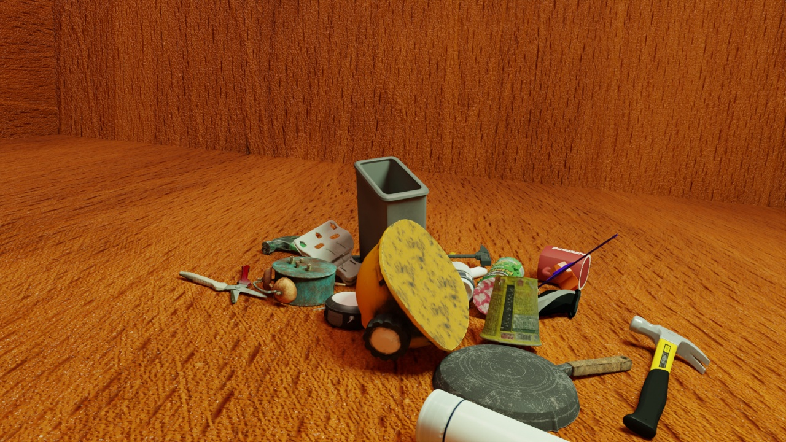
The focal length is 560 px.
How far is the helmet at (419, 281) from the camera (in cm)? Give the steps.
Opposite edges: (397, 220), (397, 357)
Actual size across the line of sight ~ 21.9 cm
Size in the image = 357 - 220 = 137 px
Depth = focal length * actual size / size in the image = 560 * 21.9 / 137 = 89.5 cm
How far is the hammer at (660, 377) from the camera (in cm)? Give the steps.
Opposite edges: (678, 334), (628, 428)
Actual size across the line of sight ~ 15.8 cm
Size in the image = sqrt((678 - 628)**2 + (428 - 334)**2) = 106 px
Depth = focal length * actual size / size in the image = 560 * 15.8 / 106 = 83.5 cm
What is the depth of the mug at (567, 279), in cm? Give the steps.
Opposite edges: (537, 263), (589, 274)
Actual size across the line of sight ~ 11.9 cm
Size in the image = sqrt((589 - 537)**2 + (274 - 263)**2) = 53 px
Depth = focal length * actual size / size in the image = 560 * 11.9 / 53 = 125.7 cm
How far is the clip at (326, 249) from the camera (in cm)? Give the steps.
Opposite edges: (295, 239), (355, 279)
Actual size across the line of sight ~ 15.4 cm
Size in the image = sqrt((355 - 295)**2 + (279 - 239)**2) = 72 px
Depth = focal length * actual size / size in the image = 560 * 15.4 / 72 = 119.8 cm
